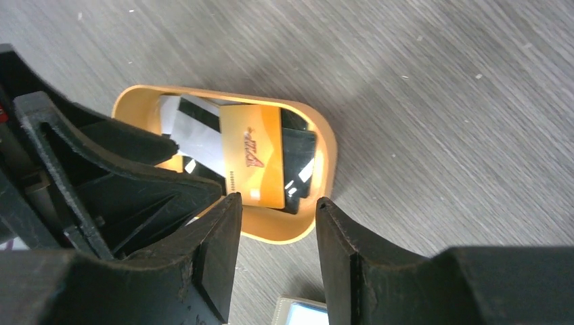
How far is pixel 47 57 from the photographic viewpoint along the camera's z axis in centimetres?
32.1

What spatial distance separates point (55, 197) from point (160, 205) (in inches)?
1.95

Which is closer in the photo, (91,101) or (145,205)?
(145,205)

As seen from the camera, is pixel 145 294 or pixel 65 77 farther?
pixel 65 77

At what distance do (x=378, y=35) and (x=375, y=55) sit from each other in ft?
0.042

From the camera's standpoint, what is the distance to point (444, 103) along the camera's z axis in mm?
189

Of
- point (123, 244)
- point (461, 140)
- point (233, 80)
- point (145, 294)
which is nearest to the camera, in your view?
point (145, 294)

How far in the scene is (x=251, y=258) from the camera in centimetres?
28.0

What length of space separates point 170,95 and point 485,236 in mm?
271

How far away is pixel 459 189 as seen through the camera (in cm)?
19.8

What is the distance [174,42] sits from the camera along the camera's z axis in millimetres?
255

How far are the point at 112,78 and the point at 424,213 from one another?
312mm

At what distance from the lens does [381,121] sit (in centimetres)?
20.6

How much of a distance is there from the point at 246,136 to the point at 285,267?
0.410ft

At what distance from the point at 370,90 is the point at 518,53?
0.085m

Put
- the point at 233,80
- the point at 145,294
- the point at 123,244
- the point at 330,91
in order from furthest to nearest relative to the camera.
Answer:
the point at 233,80 → the point at 330,91 → the point at 123,244 → the point at 145,294

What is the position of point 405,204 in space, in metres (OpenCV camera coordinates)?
(0.089, 0.028, 0.214)

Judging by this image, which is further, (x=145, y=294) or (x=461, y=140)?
(x=461, y=140)

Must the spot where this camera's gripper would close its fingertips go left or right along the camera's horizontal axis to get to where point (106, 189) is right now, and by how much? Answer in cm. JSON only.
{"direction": "left", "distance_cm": 8.2}

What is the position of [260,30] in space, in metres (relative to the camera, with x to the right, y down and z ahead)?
(-0.017, -0.104, 0.223)

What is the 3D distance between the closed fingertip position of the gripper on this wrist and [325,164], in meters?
0.066

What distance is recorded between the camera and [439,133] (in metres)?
0.194

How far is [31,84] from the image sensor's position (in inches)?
6.34

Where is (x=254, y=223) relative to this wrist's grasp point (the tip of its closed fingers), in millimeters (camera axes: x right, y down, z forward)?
(-20, 27, 85)

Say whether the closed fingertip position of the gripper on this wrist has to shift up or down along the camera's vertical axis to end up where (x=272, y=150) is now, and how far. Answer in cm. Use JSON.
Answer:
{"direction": "up", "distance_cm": 3.0}

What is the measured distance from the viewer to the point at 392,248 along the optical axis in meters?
0.080

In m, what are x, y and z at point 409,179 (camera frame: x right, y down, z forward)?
(0.090, 0.010, 0.208)
